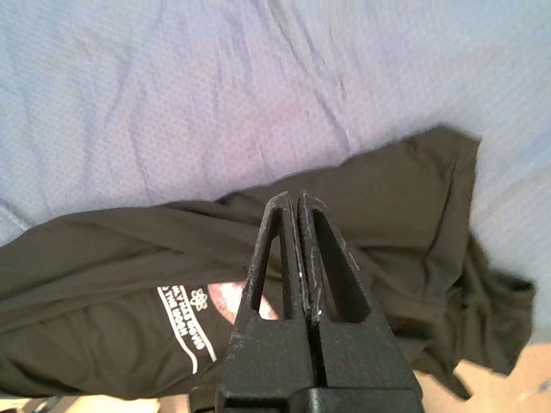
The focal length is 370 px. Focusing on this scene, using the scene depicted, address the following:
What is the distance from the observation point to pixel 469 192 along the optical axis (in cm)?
32.7

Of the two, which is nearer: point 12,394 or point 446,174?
point 446,174

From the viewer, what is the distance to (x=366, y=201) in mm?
336

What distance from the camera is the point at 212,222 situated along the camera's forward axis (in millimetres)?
363

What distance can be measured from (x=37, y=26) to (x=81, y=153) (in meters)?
0.16

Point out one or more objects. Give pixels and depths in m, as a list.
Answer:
- sheet (124,86): 0.386 m
- T-shirt (96,257): 0.396 m

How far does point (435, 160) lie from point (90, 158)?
34.4cm

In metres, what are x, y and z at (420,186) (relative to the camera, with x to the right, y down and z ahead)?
(0.127, -0.018, 0.331)

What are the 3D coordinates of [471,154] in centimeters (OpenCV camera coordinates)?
(16.9, -4.5, 32.6)

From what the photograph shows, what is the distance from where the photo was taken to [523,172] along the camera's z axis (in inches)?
12.59

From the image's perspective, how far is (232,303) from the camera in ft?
1.27

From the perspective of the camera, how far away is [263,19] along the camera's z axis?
357 mm

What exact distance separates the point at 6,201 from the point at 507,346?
54.2 centimetres

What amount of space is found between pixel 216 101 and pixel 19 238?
10.97 inches

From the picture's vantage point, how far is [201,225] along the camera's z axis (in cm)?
36.7

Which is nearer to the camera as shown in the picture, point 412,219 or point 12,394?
point 412,219

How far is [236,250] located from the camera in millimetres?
368
